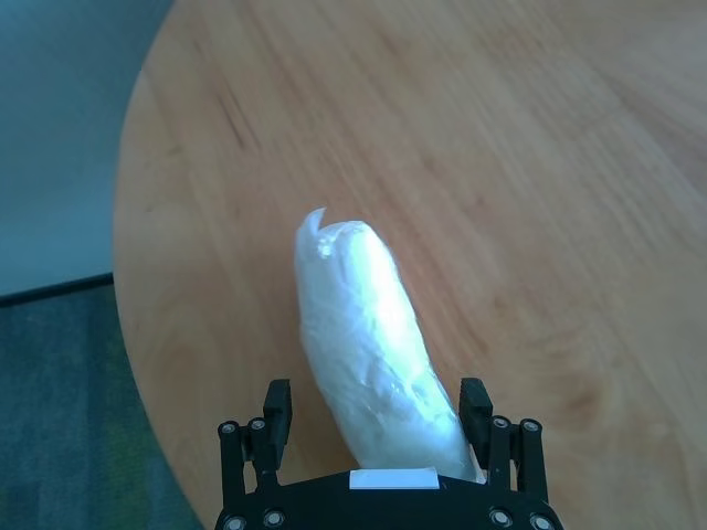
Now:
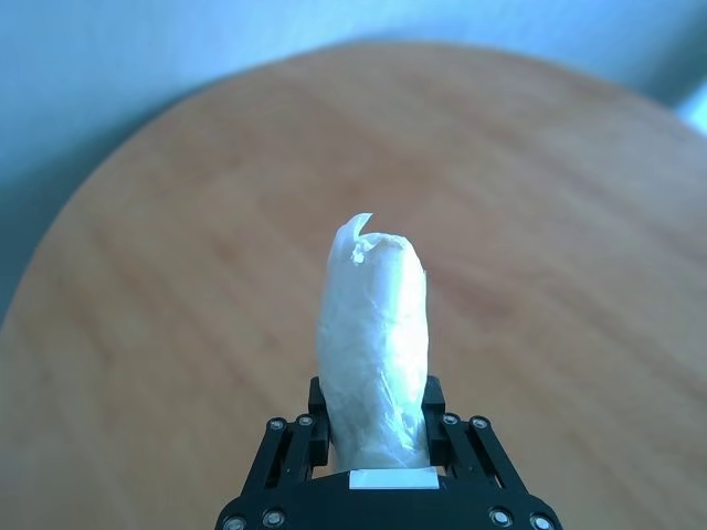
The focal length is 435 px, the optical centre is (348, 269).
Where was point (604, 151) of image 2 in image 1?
out of view
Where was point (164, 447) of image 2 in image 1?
[293, 253]
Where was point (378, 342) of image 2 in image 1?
moved
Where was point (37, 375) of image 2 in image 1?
[167, 146]
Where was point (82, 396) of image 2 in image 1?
[212, 179]
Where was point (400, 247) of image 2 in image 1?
moved
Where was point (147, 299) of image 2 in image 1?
[291, 86]
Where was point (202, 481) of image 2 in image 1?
hidden
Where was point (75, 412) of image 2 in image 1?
[204, 193]
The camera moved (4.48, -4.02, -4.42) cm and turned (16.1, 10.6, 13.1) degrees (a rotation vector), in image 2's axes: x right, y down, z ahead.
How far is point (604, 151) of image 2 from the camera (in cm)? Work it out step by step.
In image 1: out of view, so can't triangulate
Depth ≈ 37.5 cm
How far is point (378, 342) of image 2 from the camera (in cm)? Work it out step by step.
In image 1: it moved, so can't triangulate
Depth ≈ 14.8 cm
